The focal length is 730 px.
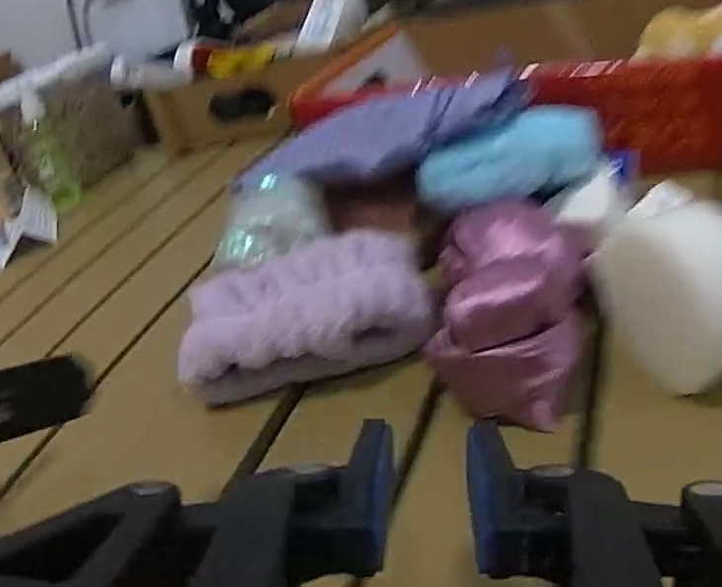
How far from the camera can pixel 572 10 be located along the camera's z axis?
0.557 meters

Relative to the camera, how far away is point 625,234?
0.752ft

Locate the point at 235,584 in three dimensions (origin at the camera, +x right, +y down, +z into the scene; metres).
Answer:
(-0.013, 0.030, 0.070)

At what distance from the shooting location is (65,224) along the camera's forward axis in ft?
2.017

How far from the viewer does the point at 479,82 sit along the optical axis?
1.109 feet

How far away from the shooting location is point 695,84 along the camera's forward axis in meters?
0.346

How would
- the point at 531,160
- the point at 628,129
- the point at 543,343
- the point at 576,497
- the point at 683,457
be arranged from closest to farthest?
the point at 576,497 → the point at 683,457 → the point at 543,343 → the point at 531,160 → the point at 628,129

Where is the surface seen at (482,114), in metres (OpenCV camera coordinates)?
(0.054, -0.080, 0.318)

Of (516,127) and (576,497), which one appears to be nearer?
(576,497)

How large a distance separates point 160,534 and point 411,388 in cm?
20.2

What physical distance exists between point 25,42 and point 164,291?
1332 millimetres

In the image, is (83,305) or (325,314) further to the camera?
(83,305)

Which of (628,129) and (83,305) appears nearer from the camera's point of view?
(628,129)

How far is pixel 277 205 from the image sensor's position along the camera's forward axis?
0.331 m

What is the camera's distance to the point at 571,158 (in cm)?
30.9

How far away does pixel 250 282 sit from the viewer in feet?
0.983

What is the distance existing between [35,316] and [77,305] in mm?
34

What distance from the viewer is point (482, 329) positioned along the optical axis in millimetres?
233

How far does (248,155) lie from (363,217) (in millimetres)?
299

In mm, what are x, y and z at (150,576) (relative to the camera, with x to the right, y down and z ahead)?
(-25, 33, 79)

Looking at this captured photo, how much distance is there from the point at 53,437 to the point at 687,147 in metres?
0.357

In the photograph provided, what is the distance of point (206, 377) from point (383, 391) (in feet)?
0.229

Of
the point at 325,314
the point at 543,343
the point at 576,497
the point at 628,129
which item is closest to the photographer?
the point at 576,497
